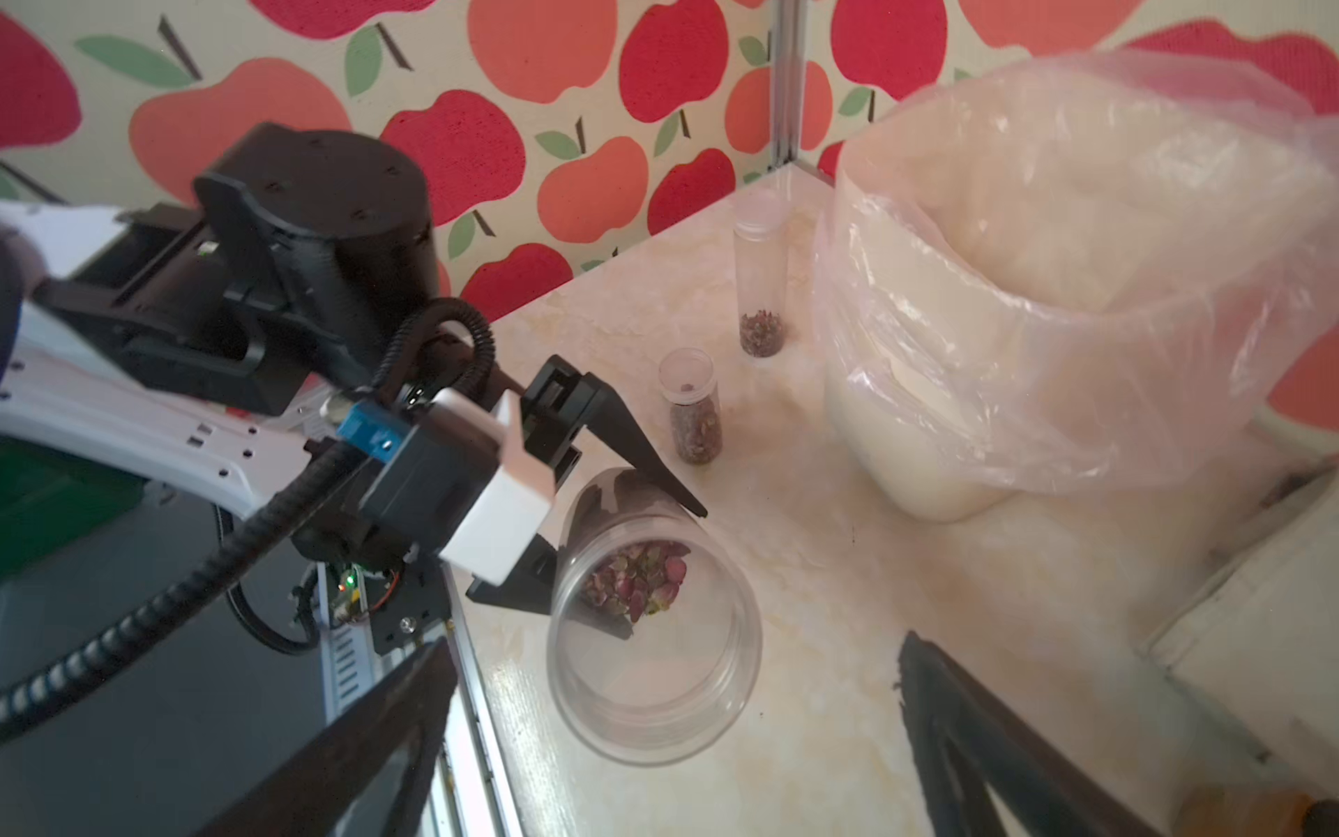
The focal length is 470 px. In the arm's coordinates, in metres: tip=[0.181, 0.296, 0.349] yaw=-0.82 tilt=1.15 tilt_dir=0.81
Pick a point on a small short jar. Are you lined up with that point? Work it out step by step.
Small short jar: pixel (692, 412)
Spot straight below the gripper: (700, 716)
Gap right in the image ~ -0.014 m
Gap up in the image ~ 0.251 m
Image right, in the arm's axes = (cos(yaw), sin(yaw)) = (cos(-0.82), sin(-0.82)) = (0.682, -0.731)
Image up, in the arm's axes = (-sin(yaw), cos(yaw)) = (0.731, 0.682)
Move = gap right * image right + gap up * image up = -0.014 * (0.682, -0.731) + 0.251 * (0.731, 0.682) = (0.174, 0.181) m
Target = tip + move = (0.181, 0.296) + (0.174, 0.181) = (0.355, 0.477) m
Length of the move = sqrt(0.174**2 + 0.181**2) = 0.251 m
Lined up (within 0.02 m)? 0.251 >= 0.02, so no
